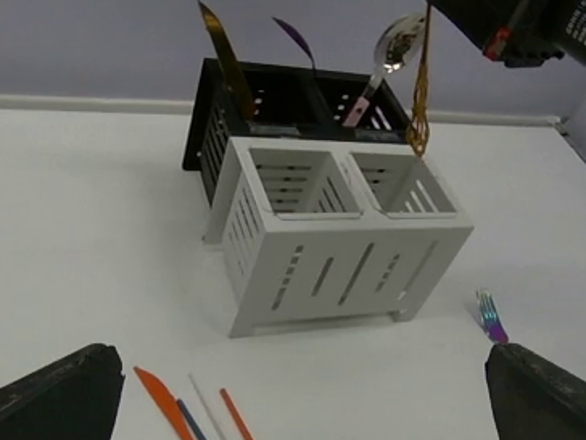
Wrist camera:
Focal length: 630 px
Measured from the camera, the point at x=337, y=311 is fifty-five centimetres away.
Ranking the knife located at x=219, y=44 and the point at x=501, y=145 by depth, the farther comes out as the point at x=501, y=145.
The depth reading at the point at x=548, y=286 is seventy centimetres.
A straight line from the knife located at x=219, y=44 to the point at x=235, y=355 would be twenty-six centimetres long.
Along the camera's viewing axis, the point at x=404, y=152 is fifty-seven centimetres out.
